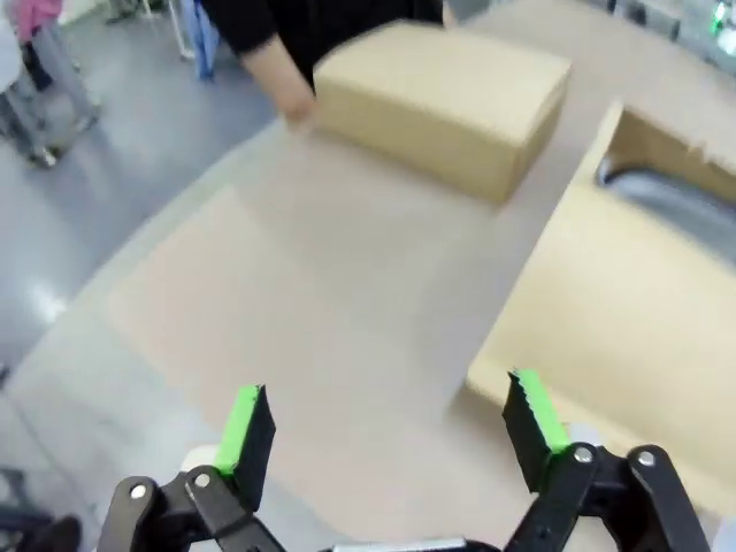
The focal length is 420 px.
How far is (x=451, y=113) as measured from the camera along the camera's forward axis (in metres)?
0.361

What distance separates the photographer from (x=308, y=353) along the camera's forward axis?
336 mm

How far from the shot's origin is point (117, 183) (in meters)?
1.835

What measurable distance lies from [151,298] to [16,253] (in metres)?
2.035

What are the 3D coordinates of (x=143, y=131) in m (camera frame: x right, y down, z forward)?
(-1.315, -0.879, 2.084)

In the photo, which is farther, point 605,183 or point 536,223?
point 536,223

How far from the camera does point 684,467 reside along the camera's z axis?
195 millimetres

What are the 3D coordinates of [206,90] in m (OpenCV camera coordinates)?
(-0.993, -1.177, 2.244)

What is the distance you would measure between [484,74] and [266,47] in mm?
298

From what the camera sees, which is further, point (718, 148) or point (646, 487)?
point (718, 148)

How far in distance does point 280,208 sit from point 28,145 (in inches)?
106.83

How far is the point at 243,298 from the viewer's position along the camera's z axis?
0.368 meters

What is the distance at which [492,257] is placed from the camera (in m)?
0.380

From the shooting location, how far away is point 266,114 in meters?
1.983

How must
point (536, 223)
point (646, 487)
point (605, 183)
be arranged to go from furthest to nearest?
point (536, 223), point (605, 183), point (646, 487)

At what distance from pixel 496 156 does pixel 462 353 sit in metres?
0.184

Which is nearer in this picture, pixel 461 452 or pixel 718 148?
pixel 461 452

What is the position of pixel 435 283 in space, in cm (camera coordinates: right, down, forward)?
(6.0, 0.1, 36.7)

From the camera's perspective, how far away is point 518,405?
12.0 cm

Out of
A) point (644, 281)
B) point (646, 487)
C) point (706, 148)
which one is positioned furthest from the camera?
point (706, 148)

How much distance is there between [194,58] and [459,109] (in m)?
2.975

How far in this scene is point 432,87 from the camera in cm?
38.5

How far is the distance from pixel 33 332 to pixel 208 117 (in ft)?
4.662
